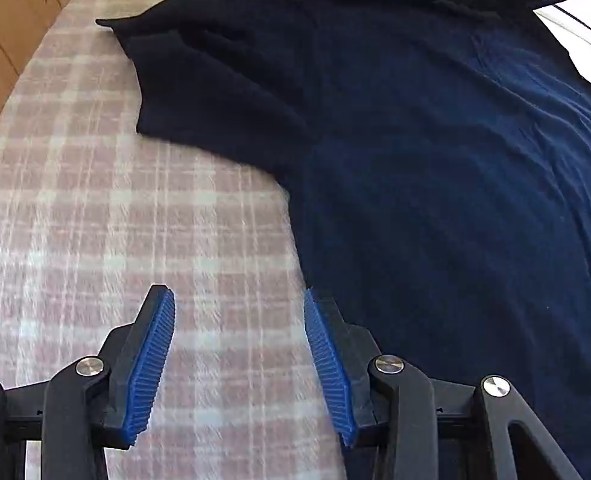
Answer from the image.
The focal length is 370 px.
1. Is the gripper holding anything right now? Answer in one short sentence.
No, its fingers are open with nothing between them.
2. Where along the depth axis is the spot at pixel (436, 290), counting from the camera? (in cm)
21.6
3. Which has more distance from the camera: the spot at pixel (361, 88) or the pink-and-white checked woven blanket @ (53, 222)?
spot at pixel (361, 88)
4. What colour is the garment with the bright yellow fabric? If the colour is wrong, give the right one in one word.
Navy
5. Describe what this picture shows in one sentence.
An open black gripper with blue finger pads is above a dark navy shirt laid out on a pink-and-white checked cloth.
